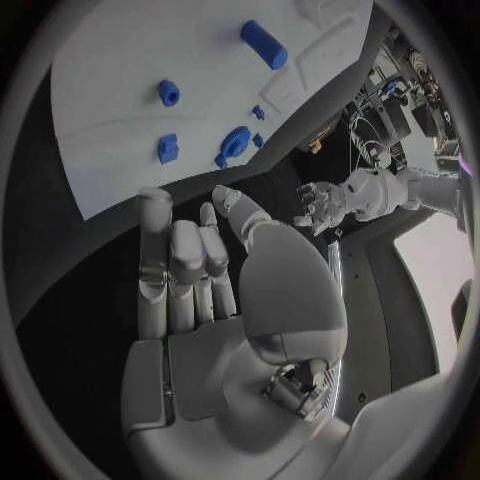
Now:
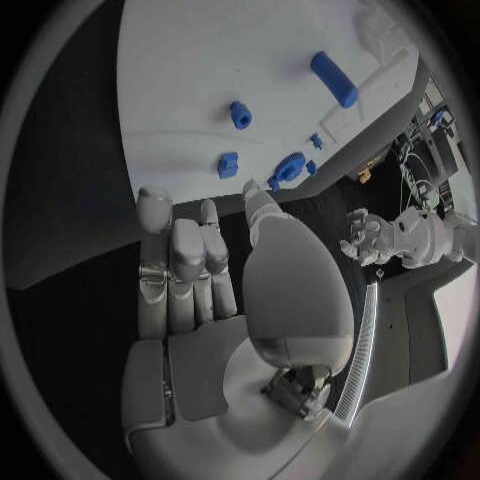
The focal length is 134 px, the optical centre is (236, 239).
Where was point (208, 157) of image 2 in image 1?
[147, 144]
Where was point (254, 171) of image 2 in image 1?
[198, 151]
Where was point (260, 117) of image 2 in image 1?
[194, 93]
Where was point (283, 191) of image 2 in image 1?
[233, 169]
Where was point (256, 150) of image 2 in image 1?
[196, 129]
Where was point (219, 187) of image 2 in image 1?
[163, 174]
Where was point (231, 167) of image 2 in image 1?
[171, 150]
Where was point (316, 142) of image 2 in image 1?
[259, 114]
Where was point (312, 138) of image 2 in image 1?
[254, 110]
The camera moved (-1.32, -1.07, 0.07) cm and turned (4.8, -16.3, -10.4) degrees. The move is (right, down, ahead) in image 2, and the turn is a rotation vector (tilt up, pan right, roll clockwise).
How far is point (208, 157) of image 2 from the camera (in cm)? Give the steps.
Same point in image 1: (147, 144)
Lens distortion: too large to triangulate
Estimated depth: about 13.6 cm
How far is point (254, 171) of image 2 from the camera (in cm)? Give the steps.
Same point in image 1: (198, 151)
Lens distortion: too large to triangulate
Estimated depth: about 20.5 cm
